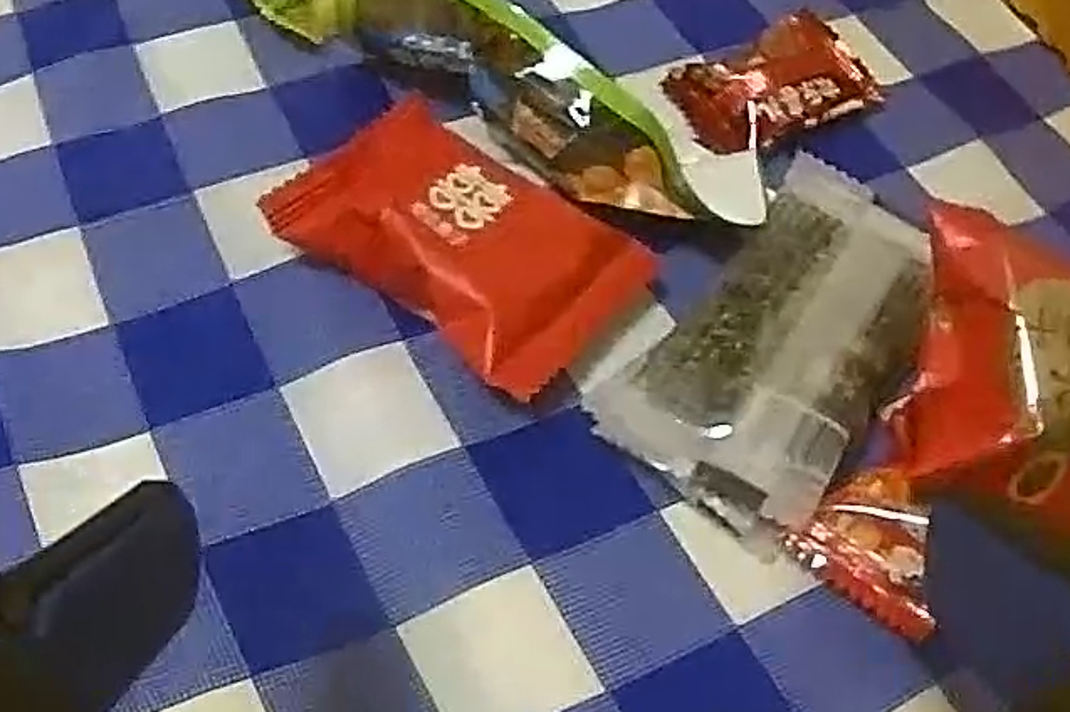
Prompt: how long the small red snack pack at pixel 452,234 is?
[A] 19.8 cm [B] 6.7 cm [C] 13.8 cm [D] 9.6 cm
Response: [B] 6.7 cm

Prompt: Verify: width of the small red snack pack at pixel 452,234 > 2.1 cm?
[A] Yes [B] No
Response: [A] Yes

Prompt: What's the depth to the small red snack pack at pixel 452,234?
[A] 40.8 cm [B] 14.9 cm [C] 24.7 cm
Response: [C] 24.7 cm

